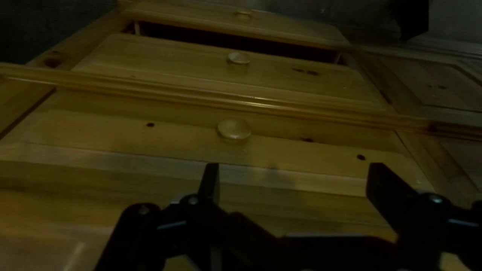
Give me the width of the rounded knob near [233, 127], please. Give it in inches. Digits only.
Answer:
1.8
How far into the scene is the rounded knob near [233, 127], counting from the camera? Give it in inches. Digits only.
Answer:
14.5
